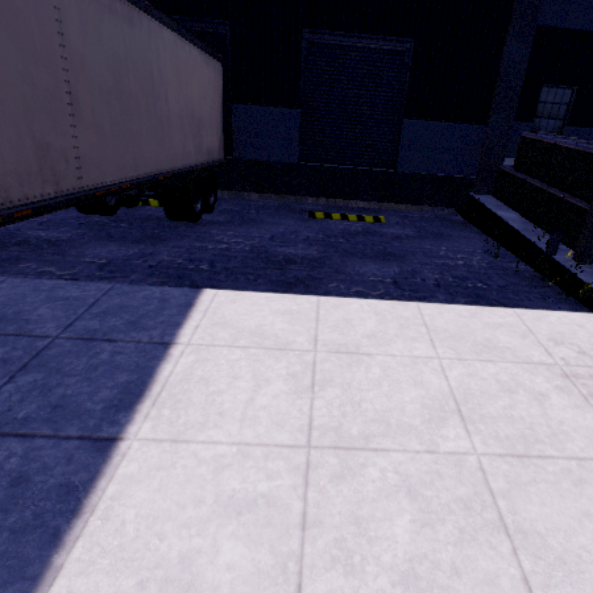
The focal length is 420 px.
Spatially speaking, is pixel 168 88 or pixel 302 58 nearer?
pixel 168 88

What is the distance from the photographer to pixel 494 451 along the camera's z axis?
3.04 meters

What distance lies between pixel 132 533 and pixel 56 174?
4157 millimetres

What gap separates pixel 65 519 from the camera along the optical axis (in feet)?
8.58

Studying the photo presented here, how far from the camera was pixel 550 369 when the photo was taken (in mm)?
3988

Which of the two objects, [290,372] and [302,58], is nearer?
[290,372]

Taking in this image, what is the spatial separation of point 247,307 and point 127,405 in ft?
6.01

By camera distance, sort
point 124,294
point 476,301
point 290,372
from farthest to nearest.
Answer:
point 476,301 > point 124,294 > point 290,372

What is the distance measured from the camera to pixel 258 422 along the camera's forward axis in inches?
131

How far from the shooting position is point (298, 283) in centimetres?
710

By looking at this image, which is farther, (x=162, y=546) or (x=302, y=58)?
(x=302, y=58)

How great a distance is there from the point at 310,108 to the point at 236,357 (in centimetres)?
1032

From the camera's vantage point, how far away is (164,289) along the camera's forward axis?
537cm

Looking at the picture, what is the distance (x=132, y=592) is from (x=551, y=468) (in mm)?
2771

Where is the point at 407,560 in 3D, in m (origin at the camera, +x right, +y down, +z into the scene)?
(0.64, 1.50, 2.34)

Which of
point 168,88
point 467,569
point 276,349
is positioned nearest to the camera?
point 467,569

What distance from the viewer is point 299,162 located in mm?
12822

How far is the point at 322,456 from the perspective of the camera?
119 inches

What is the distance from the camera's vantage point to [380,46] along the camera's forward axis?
37.7ft

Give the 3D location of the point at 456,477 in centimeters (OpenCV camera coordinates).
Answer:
(112, 127, 284)

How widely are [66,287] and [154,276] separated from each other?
1.92 meters

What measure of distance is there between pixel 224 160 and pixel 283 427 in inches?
442

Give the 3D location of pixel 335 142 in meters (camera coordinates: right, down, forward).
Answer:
(1.23, -4.65, 12.72)
